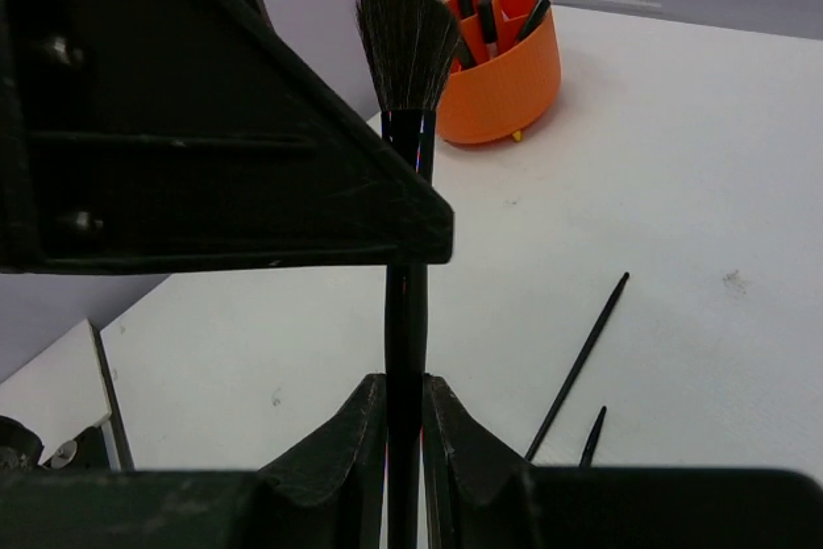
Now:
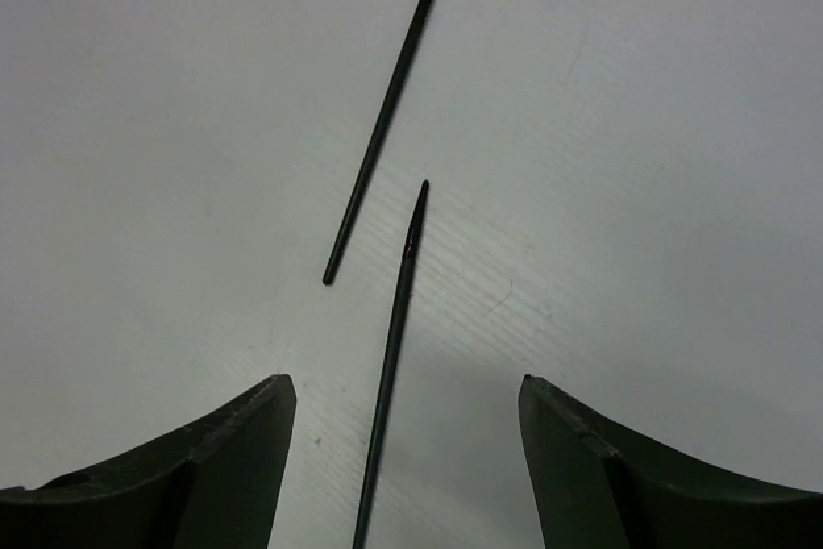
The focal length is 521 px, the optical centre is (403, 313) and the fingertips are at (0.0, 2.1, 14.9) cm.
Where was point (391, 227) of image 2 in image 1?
[576, 433]
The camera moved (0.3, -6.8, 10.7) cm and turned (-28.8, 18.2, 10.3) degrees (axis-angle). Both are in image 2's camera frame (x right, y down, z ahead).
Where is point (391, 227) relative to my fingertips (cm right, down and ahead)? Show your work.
In image 1: (576, 433)
Lens distortion: small
Without the rotation = (576, 433) rotated by (28.8, -18.2, -10.3) degrees = (398, 148)
Parallax in y = 148 − 227 = -79 px
Pixels from centre = 148 − 313 = -165 px
Depth = (focal length × move down − pixels from centre × move ahead) / parallax = (521 × (-6.8) − (-165) × 10.7) / (-79) = (-3542.8 − (-1765.5)) / (-79) = -1777.3 / (-79) = 22.5 cm
Right of the camera = (x − centre x) × depth / focal length = (391 − 403) × 22.5 / 521 = -0.5 cm
Down from the camera = (y − centre y) × depth / focal length = (227 − 313) × 22.5 / 521 = -3.7 cm
From the fingertips = (right, down, depth) − fingertips = (-0.5, -3.7, 22.5) − (0.0, 2.1, 14.9) = (-0.5, -5.8, 7.6) cm
Would the fingertips close on that exact spot? no
